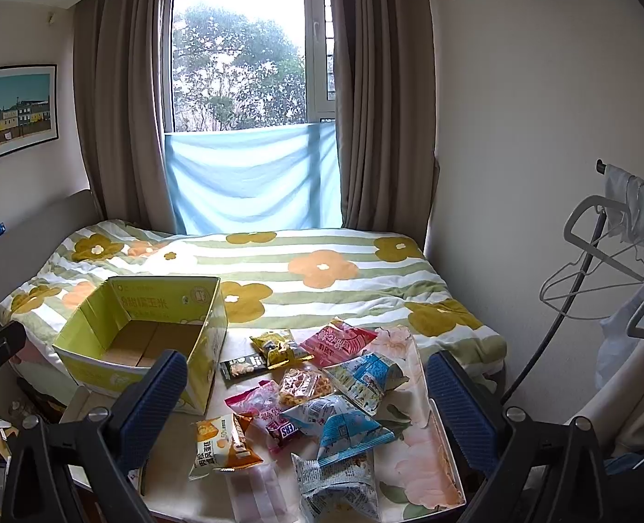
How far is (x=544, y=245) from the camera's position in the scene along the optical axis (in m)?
0.64

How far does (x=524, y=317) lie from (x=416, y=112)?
1.13 meters

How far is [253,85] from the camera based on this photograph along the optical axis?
140.7 centimetres

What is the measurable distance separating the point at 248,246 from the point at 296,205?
508 millimetres

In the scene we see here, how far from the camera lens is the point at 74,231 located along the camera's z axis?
1.15 m

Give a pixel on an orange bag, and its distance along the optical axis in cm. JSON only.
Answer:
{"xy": [221, 442], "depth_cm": 30.2}

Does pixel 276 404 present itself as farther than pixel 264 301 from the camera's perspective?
No

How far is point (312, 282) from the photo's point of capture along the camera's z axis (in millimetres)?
1100

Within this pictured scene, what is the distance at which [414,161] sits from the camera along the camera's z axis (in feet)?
4.66

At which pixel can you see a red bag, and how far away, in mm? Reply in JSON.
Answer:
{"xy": [337, 341], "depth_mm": 494}

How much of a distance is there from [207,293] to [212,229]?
1304mm

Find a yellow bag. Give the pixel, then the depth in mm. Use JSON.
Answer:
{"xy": [277, 348], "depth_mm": 500}

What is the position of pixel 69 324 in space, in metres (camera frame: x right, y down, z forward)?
(-0.493, 0.119, 0.378)

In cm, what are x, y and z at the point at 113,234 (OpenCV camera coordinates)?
(-118.7, -16.8, 129.6)

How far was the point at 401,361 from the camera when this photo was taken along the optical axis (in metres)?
0.51

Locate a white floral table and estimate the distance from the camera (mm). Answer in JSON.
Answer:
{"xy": [429, 447], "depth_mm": 341}

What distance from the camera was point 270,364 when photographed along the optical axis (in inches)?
18.83

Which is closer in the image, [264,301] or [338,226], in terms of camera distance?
[264,301]

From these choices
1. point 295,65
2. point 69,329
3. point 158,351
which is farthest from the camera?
point 295,65

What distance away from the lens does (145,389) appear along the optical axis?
0.246ft

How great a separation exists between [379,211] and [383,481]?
4.673 feet
